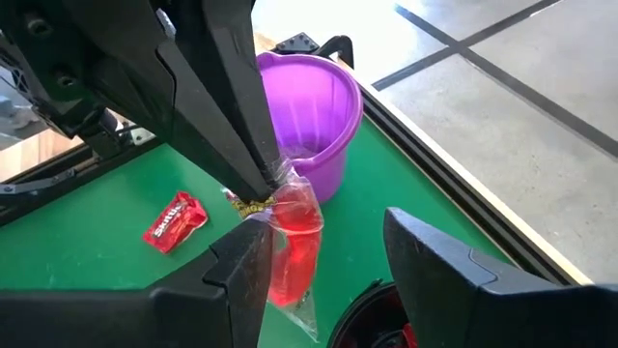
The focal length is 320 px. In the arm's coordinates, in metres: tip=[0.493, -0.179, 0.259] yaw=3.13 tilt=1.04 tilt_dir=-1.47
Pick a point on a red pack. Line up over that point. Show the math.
Red pack: at (183, 217)
Spot straight below the gripper: (363, 330)
Error right in the image ≈ -0.219 m
Error up in the image ≈ 0.154 m
Image right, in the arm's axes = (cos(yaw), sin(yaw)) = (cos(3.13), sin(3.13)) = (-1.000, 0.012)
Image up, in the arm's axes = (-sin(yaw), cos(yaw)) = (-0.012, -1.000)
Move = error right · image right + error up · image up = -0.219 · (-1.000, 0.012) + 0.154 · (-0.012, -1.000) = (0.217, -0.157) m
Goal = tip + move = (0.493, -0.179) + (0.217, -0.157) = (0.710, -0.336) m
Length of the move = √(0.217² + (-0.157)²) = 0.268 m
Lined up to begin with (within 0.02 m)? 0.268 ≥ 0.02, so no
